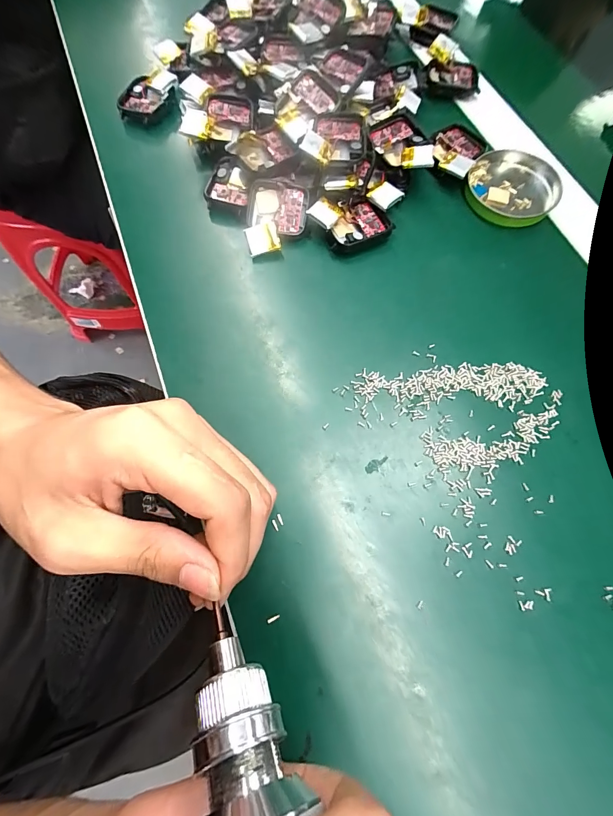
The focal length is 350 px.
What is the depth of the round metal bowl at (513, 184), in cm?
26.3
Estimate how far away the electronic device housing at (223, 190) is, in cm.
26.0
